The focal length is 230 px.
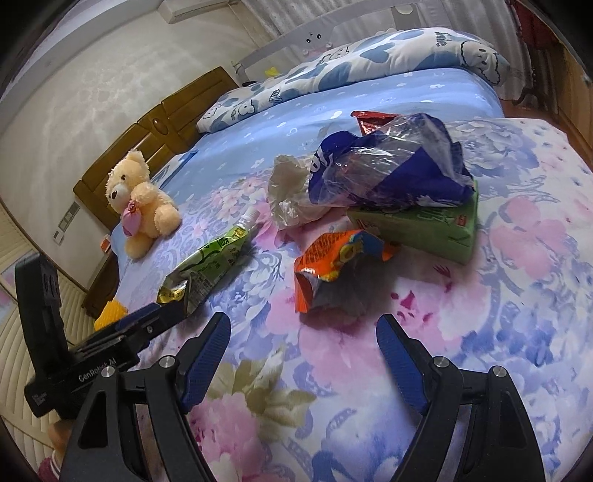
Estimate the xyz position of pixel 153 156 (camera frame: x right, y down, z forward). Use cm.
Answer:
(-122.1, -80.6, 146.3)

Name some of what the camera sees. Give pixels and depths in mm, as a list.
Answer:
- orange wrapper (334, 267): 108 mm
- green carton (426, 226): 118 mm
- crumpled white bag (289, 193): 189 mm
- red wrapper (371, 119): 173 mm

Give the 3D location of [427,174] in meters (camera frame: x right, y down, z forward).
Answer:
(0.059, -0.038, 0.090)

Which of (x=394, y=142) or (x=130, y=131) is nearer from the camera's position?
(x=394, y=142)

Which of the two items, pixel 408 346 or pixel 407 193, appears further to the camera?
pixel 407 193

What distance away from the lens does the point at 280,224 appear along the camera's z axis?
207 millimetres

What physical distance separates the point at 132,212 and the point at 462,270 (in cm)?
51.1

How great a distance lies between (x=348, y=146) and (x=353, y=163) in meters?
0.014

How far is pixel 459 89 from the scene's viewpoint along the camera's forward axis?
0.315 m

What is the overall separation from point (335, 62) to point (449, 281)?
3.482 ft

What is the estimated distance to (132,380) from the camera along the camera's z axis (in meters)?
0.061

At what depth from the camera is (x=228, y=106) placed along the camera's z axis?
1459 millimetres

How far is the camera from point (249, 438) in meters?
0.114

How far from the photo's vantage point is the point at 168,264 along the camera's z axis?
0.335 meters

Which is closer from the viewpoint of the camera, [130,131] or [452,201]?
[452,201]

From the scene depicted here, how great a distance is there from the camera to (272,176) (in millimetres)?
186

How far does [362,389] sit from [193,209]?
1.444 ft

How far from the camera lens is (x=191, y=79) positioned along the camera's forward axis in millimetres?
1512
